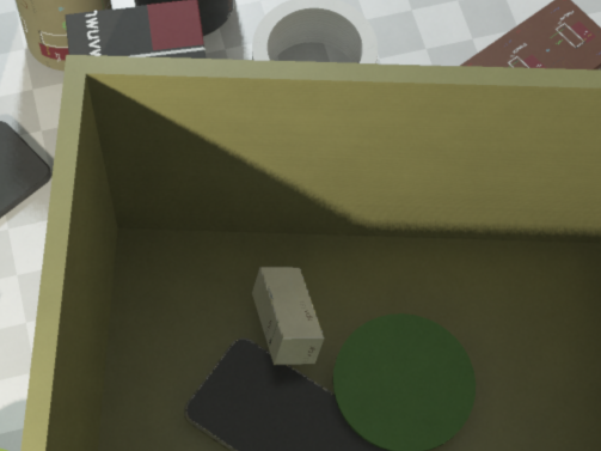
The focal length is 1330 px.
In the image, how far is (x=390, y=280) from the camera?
40.08 inches

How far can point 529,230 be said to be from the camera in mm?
1020

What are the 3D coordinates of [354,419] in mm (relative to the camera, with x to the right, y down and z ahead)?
(38, 138, 950)

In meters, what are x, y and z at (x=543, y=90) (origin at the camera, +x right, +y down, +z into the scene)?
(0.153, -0.085, 0.846)

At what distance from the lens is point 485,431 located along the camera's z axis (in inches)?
38.04

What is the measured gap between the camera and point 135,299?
100.4 cm

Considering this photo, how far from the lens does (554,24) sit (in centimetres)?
104.6

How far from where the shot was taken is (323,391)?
3.173ft

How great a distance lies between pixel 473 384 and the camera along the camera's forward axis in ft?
3.178

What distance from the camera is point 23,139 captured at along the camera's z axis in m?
1.060
